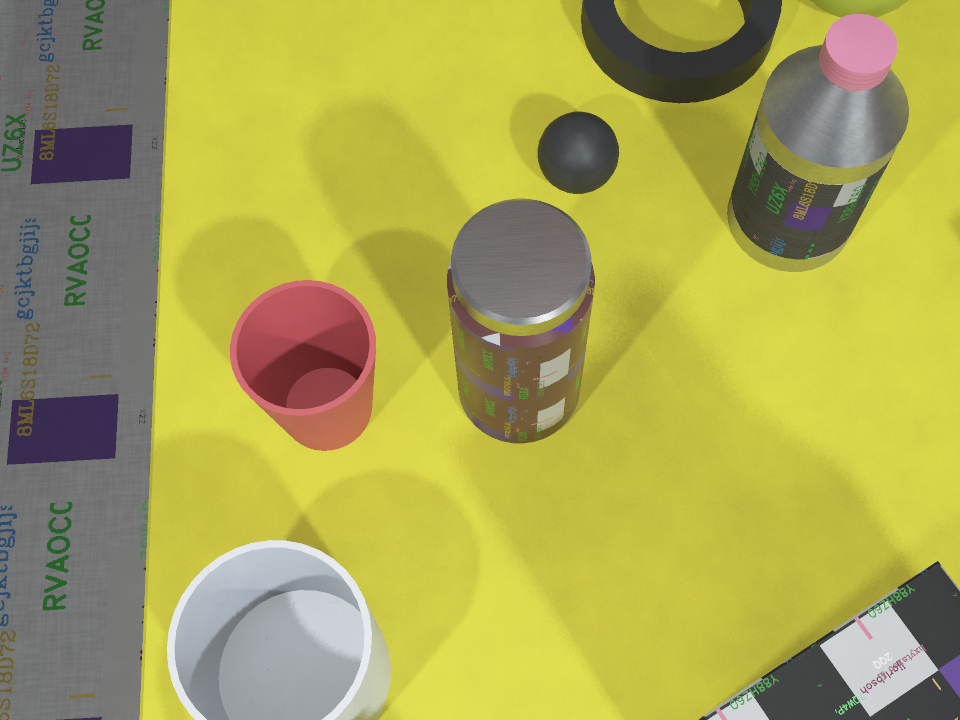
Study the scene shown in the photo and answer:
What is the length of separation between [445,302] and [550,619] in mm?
172

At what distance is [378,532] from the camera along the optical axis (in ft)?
2.068

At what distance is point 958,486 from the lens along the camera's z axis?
2.075 feet

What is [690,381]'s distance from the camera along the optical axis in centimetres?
65.6

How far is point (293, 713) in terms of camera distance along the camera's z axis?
59.5cm

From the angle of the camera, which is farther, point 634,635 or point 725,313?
point 725,313

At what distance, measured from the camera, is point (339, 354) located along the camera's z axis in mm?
643

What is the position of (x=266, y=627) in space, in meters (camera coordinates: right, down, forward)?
(-0.100, 0.126, 0.610)

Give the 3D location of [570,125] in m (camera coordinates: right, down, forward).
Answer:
(0.046, -0.120, 0.664)

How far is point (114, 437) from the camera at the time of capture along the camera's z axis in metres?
1.292

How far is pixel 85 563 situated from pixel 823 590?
835mm

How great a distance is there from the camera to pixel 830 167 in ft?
1.899

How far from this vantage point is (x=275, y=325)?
1.999ft

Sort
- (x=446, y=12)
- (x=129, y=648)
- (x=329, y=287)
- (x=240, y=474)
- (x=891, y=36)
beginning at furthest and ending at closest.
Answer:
1. (x=129, y=648)
2. (x=446, y=12)
3. (x=240, y=474)
4. (x=329, y=287)
5. (x=891, y=36)

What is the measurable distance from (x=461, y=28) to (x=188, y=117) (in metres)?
0.161

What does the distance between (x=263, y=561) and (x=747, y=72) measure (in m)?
0.375

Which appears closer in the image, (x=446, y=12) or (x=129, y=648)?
(x=446, y=12)
